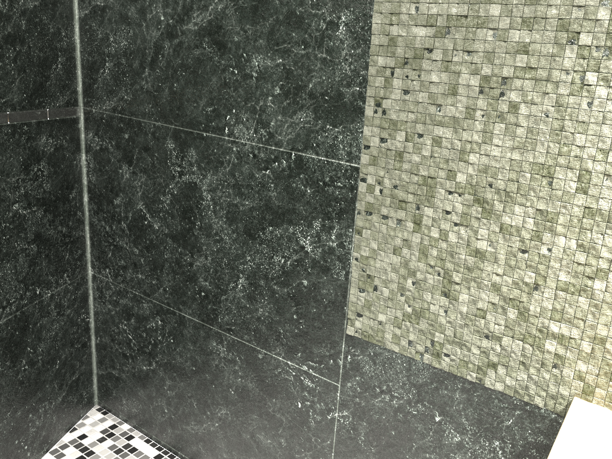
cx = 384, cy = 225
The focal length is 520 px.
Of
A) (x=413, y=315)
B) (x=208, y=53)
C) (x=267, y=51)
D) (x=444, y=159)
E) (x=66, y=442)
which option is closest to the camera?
(x=444, y=159)

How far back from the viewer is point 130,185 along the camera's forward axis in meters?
1.57

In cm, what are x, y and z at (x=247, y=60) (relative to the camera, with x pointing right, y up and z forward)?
(-33, 39, 125)

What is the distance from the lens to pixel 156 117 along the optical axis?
1454 millimetres

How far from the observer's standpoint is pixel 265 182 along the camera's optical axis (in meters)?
1.29

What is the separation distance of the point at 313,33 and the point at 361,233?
45cm

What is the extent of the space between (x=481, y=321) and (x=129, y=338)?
4.09 feet

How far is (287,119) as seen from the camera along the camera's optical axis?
1219 millimetres

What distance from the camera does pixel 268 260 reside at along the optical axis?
1.34m

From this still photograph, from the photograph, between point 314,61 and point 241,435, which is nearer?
point 314,61

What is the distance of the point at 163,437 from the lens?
1.74 metres

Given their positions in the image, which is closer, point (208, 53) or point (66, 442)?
point (208, 53)

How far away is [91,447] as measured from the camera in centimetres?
171

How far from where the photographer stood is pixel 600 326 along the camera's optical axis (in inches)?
37.0

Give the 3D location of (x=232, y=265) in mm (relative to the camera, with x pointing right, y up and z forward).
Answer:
(-409, -108, 1408)

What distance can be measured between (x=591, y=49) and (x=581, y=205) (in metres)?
0.26

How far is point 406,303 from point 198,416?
0.89 m

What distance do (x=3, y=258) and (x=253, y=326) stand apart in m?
0.68

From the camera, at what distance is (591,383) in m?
0.97

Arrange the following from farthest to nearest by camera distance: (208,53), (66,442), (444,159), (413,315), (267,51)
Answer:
(66,442) → (208,53) → (267,51) → (413,315) → (444,159)

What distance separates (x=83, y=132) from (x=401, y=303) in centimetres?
120

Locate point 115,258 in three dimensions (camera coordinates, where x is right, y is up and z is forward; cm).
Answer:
(-87, -11, 168)

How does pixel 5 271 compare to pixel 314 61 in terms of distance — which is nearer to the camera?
pixel 314 61
